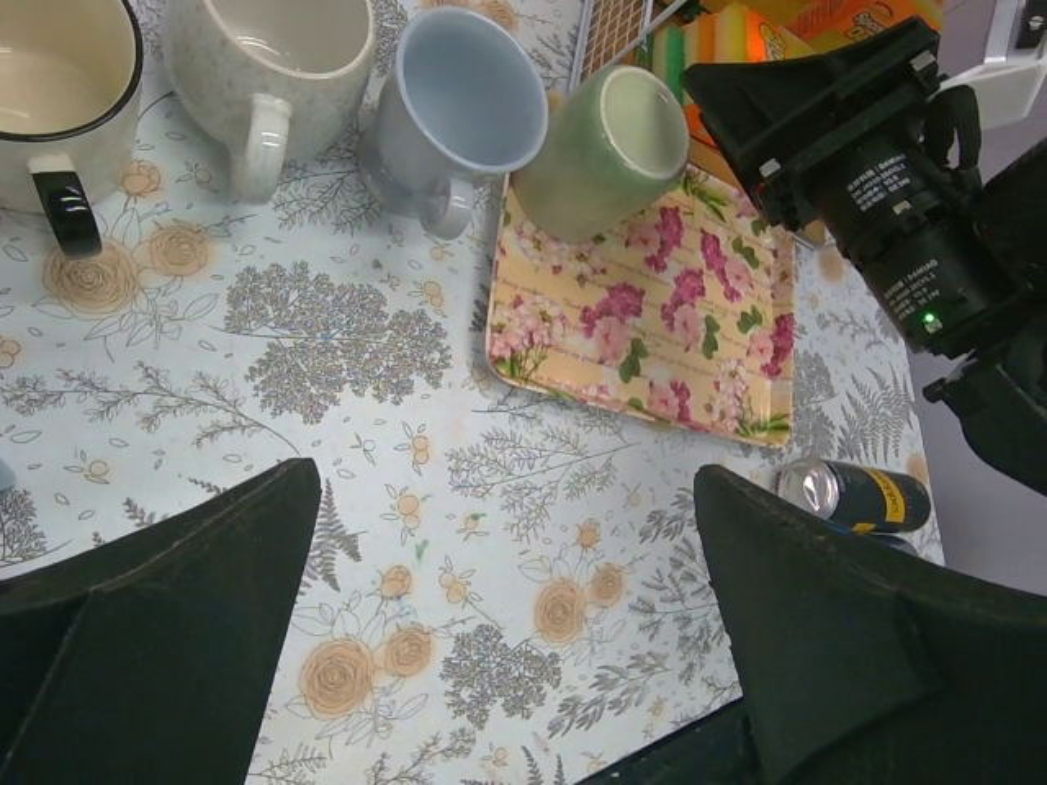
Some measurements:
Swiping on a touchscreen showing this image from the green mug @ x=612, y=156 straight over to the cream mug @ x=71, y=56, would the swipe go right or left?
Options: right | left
left
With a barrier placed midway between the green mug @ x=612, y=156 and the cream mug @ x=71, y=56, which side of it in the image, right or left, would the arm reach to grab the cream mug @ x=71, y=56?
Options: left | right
left
